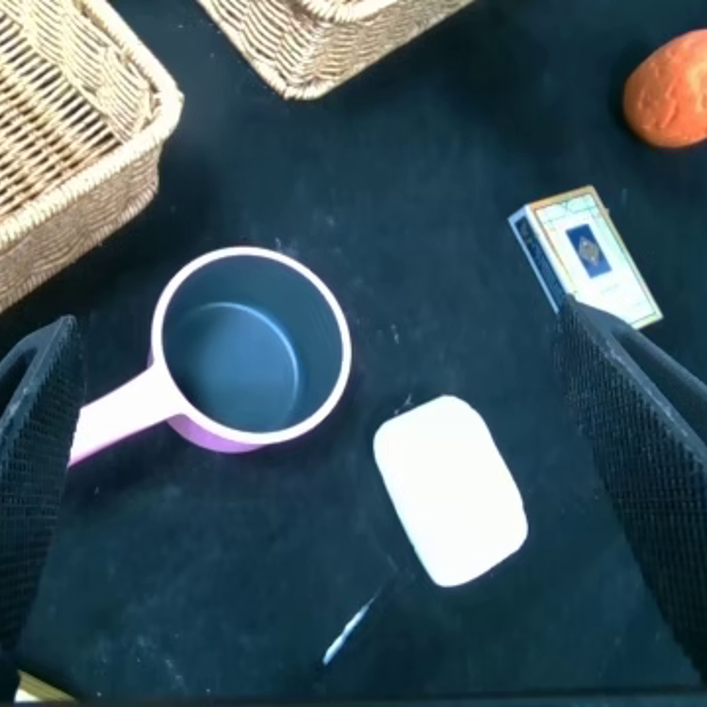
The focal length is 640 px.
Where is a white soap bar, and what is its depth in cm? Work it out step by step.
Location: (438, 458)
Opposite edges: (413, 411), (490, 566)
Size in pixels = √((490 - 413)² + (566 - 411)²) = 173 px
Actual size ≈ 8.2 cm
Depth = focal length × actual size / size in pixels = 640 × 8.2 / 173 = 30.3 cm
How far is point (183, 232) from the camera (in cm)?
33.2
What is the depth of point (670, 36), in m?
0.504
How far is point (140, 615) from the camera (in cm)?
27.5
